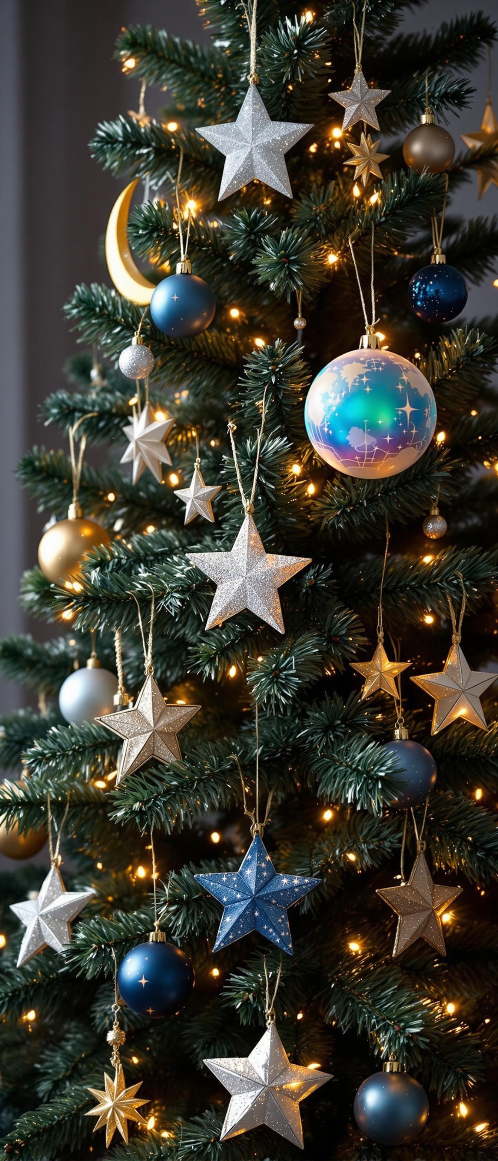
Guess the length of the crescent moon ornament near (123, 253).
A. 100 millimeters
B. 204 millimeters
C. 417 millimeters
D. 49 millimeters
A
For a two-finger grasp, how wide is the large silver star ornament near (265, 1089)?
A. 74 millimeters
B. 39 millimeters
A
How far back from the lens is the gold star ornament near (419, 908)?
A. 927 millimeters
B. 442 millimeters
A
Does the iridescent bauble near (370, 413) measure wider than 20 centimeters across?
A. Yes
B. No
B
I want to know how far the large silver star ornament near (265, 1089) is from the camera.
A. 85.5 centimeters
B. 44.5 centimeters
A
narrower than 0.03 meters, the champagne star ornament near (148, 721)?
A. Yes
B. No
B
